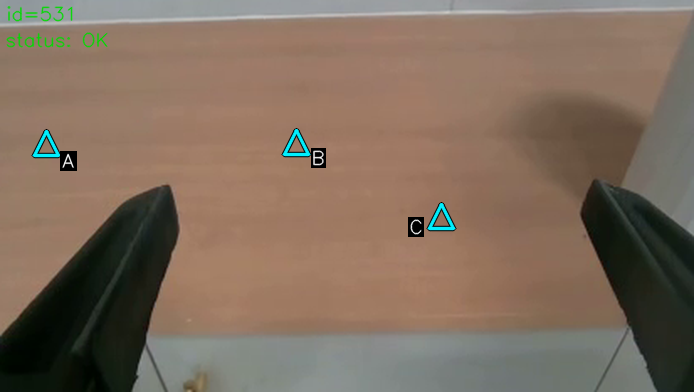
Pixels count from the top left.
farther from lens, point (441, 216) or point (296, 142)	point (296, 142)
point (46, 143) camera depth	23.2 in
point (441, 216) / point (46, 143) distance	17.1 in
